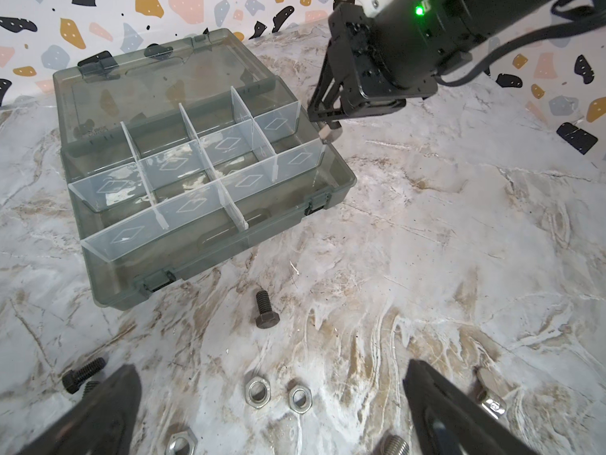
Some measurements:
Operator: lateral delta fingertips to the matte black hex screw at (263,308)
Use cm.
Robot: left: 1.1
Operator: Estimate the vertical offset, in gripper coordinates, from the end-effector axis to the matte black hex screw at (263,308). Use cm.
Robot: down: 11.5
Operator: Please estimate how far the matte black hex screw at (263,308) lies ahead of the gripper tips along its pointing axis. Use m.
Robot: 0.153
